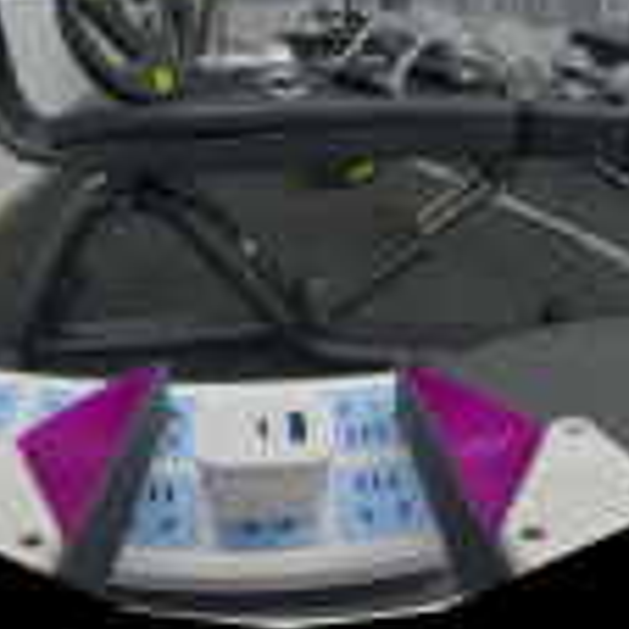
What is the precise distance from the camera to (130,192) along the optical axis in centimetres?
68.1

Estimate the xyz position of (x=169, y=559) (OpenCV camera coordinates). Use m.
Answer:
(-0.050, 0.095, 0.158)

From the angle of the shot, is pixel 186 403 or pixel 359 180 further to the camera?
pixel 359 180

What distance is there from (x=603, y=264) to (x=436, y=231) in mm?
1018

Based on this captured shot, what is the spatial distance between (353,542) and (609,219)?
2.051 metres

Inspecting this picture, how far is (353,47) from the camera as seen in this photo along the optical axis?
0.692 m

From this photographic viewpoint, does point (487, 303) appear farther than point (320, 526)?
Yes

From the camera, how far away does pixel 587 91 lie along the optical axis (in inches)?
26.47

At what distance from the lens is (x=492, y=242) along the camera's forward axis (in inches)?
61.67

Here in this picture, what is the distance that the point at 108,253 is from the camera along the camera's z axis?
55.47 inches

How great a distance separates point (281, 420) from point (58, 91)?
7.107 ft

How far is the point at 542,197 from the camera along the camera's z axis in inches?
75.51

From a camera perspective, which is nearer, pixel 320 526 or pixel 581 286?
pixel 320 526

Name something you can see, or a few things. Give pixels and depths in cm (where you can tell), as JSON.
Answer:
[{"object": "grey floor mat", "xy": [498, 320]}, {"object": "white power strip", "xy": [264, 492], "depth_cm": 15.6}, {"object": "weight bench", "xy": [192, 97], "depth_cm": 55.5}]

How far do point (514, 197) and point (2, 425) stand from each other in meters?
2.051

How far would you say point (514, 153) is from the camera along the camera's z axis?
0.677m

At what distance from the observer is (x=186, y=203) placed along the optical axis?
72.2cm

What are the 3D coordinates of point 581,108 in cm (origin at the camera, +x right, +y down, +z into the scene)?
(42.1, -28.7, 62.0)
